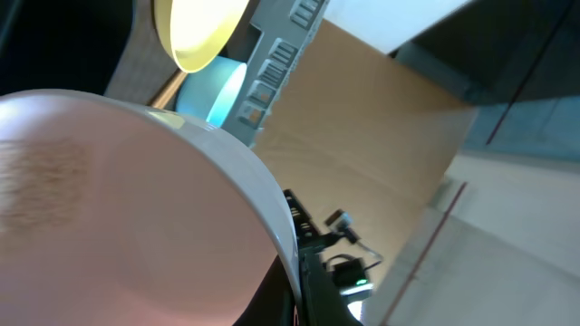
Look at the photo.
Prompt: how far is it pixel (344, 232) to pixel (362, 65)
Give it in meters.
Response: Pixel (344, 232) and pixel (362, 65) are 0.73 m apart.

Prompt: how far is it pixel (372, 64) to pixel (440, 278)
Give it in meters.
Response: Pixel (372, 64) and pixel (440, 278) are 1.41 m apart.

Prompt: how far is it pixel (510, 238) to pixel (532, 191)
Give it in meters.
Response: Pixel (510, 238) and pixel (532, 191) are 0.27 m apart.

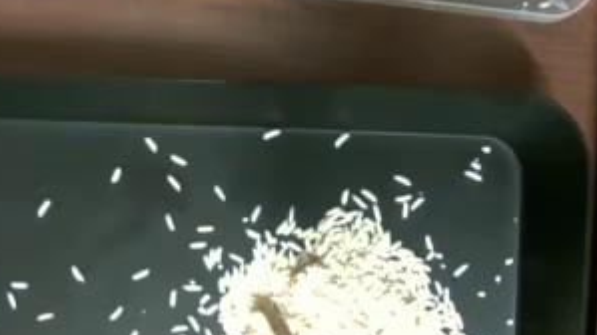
Prompt: how far is it pixel (388, 98) to pixel (558, 292)
Give it in meters.
Response: Pixel (388, 98) and pixel (558, 292) are 0.09 m apart.

Prompt: how far is it pixel (554, 36) to pixel (30, 128)
Give it in meters.
Response: Pixel (554, 36) and pixel (30, 128) are 0.20 m apart.

Prompt: how far is it pixel (422, 318) to pixel (116, 210)
Give it in meters.
Response: Pixel (422, 318) and pixel (116, 210) are 0.12 m apart.

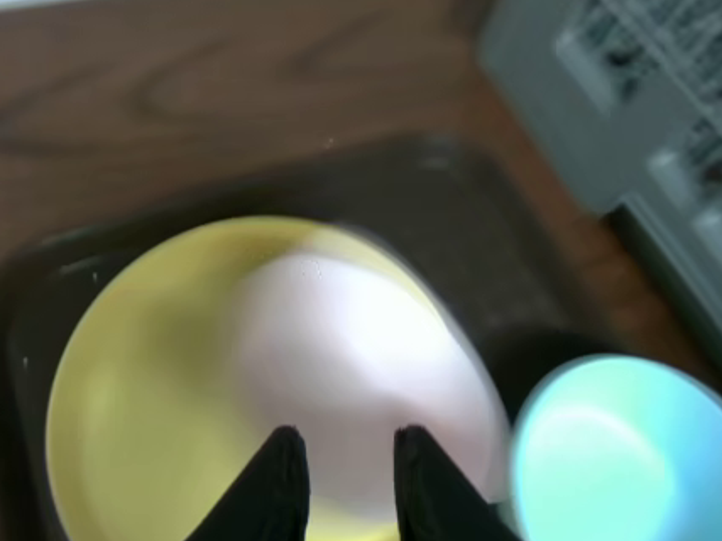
Prompt: how far is it pixel (623, 78) to pixel (286, 166)
Give it in meters.
Response: Pixel (623, 78) and pixel (286, 166) are 0.19 m apart.

Prompt: how far is it pixel (153, 51) to pixel (563, 342)
Give it in meters.
Response: Pixel (153, 51) and pixel (563, 342) are 0.31 m apart.

Prompt: how far is it pixel (704, 443) to pixel (401, 281)
Give it in meters.
Response: Pixel (704, 443) and pixel (401, 281) are 0.16 m apart.

